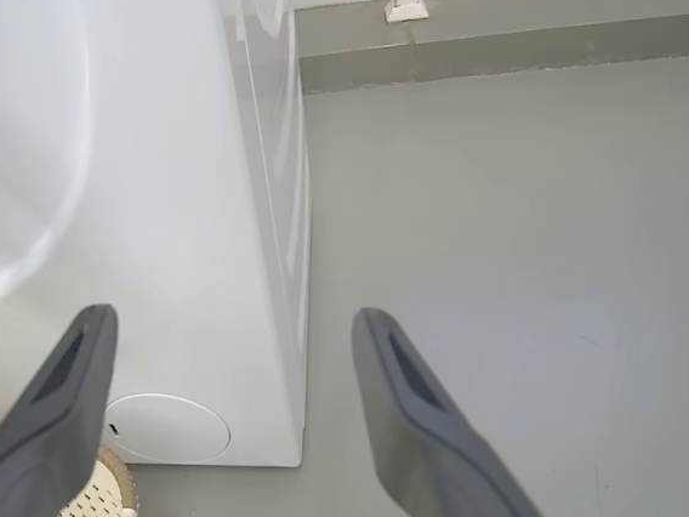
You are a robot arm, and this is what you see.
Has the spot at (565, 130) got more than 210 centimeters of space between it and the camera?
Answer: No.
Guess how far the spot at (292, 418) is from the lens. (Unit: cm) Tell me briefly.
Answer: From the lens, the spot at (292, 418) is about 45 centimeters away.
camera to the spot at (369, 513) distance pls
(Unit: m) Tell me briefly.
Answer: The distance from the camera to the spot at (369, 513) is 0.49 meters.
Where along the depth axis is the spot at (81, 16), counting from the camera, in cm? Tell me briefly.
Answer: Relative to the camera, the spot at (81, 16) sits at a depth of 25 centimeters.
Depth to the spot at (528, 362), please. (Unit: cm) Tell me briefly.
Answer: The distance from the camera to the spot at (528, 362) is 59 centimeters.
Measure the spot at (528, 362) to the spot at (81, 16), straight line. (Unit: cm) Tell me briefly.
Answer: Going straight from the spot at (528, 362) to the spot at (81, 16) covers 49 centimeters.
